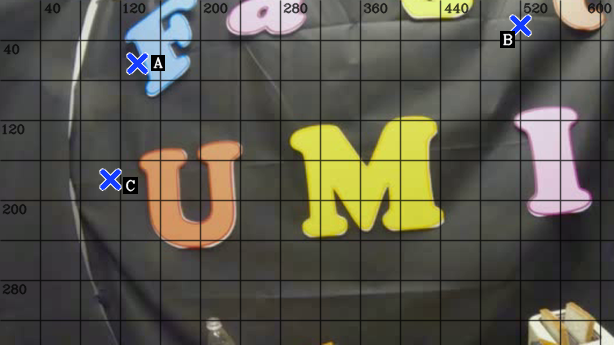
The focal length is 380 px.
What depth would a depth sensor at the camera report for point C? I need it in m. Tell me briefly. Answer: 1.03 m or so.
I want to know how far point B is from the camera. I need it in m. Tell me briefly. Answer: The depth is 0.83 m.
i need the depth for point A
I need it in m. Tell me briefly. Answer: Depth: 1.06 m.
